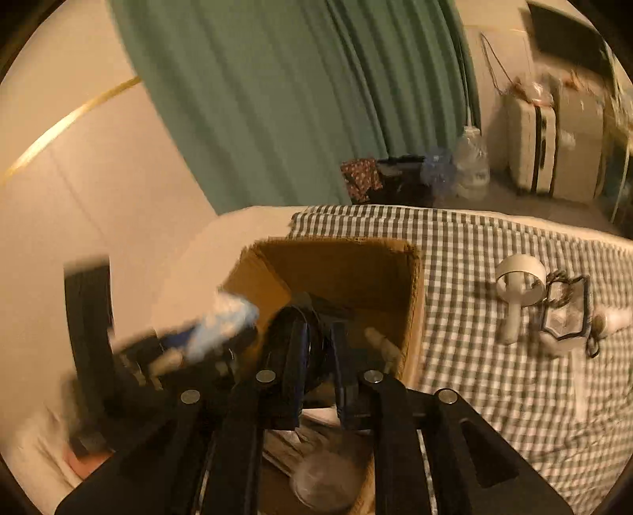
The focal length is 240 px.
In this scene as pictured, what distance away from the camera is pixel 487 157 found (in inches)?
43.38

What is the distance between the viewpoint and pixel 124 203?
48.5 cm

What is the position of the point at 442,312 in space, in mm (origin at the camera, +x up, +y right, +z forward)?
(-77, 178, 307)

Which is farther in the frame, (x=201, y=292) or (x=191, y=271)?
(x=191, y=271)

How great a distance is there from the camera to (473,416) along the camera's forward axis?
0.166 ft

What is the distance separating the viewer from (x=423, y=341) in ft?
0.959

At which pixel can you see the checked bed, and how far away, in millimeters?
(494,396), 200 millimeters

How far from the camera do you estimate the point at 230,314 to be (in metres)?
0.189

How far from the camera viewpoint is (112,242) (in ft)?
1.549

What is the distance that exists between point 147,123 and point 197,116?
223 mm

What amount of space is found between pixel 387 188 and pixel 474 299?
1.378m

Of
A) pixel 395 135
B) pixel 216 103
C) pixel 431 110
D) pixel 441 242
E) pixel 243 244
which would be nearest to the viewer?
pixel 441 242

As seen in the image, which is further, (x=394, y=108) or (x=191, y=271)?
(x=394, y=108)

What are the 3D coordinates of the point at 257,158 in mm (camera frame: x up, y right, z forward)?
(398, -235, 905)

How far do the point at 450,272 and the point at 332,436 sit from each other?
0.285 meters

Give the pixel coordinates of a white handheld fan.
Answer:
[514,293]

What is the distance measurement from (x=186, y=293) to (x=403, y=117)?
1.917 metres

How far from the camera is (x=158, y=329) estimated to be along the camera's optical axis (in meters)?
0.499

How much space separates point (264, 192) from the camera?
968 mm
